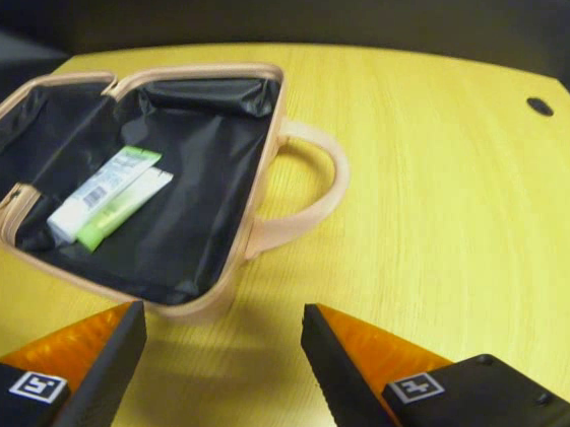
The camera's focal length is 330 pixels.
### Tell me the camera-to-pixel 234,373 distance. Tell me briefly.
Roughly 23.1 centimeters from the viewpoint.

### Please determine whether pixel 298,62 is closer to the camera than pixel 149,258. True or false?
False.

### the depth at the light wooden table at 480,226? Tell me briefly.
The camera is 30.5 centimeters from the light wooden table at 480,226.

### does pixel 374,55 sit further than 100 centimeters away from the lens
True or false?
False.

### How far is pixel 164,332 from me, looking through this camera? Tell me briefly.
That's 24.7 centimeters.

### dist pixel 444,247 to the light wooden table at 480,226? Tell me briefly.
I'd say 5.7 centimeters.

